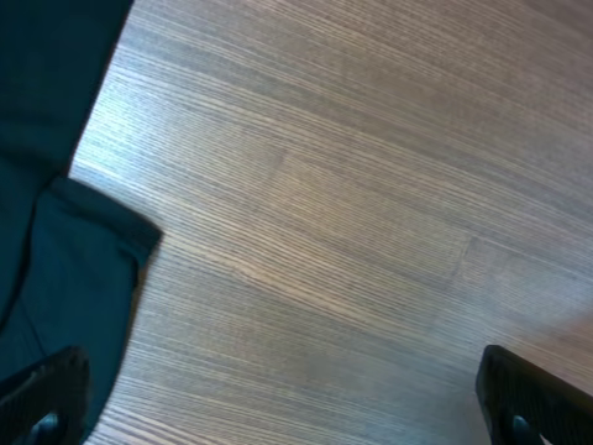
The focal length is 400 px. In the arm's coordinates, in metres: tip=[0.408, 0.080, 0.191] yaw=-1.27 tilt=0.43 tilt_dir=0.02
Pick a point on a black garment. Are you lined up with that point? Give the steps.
Black garment: at (21, 252)
Going straight down, the gripper lands at: (250, 257)
Error right in the image ~ -0.150 m
Error up in the image ~ 0.006 m
Image right, in the arm's axes = (cos(yaw), sin(yaw)) = (cos(-1.27), sin(-1.27)) = (0.296, -0.955)
Image up, in the arm's axes = (-sin(yaw), cos(yaw)) = (0.955, 0.296)
Move = error right * image right + error up * image up = -0.150 * (0.296, -0.955) + 0.006 * (0.955, 0.296) = (-0.039, 0.145) m
Target = tip + move = (0.408, 0.080) + (-0.039, 0.145) = (0.369, 0.225) m
Length of the move = sqrt((-0.039)**2 + 0.145**2) = 0.150 m
Lined up (within 0.02 m)? 0.150 >= 0.02, so no
